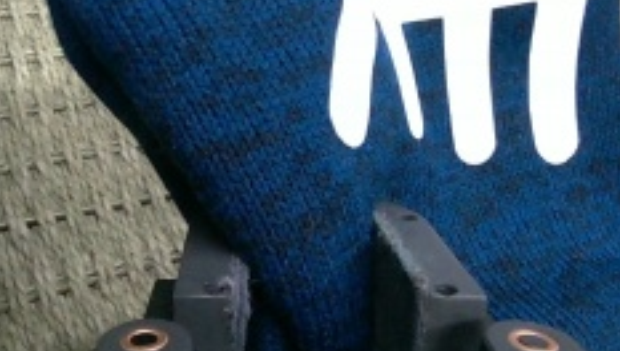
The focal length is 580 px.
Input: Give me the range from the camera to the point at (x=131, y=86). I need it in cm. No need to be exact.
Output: Depth: 8 cm.
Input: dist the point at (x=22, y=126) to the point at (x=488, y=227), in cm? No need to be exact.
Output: Roughly 18 cm.
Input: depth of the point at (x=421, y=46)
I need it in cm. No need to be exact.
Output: I'd estimate 13 cm.
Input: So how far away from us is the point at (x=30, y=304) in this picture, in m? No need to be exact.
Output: That's 0.19 m.
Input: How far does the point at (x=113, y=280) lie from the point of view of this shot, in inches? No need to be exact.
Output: Close to 8 in.
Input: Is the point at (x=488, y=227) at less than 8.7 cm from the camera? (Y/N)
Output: N.
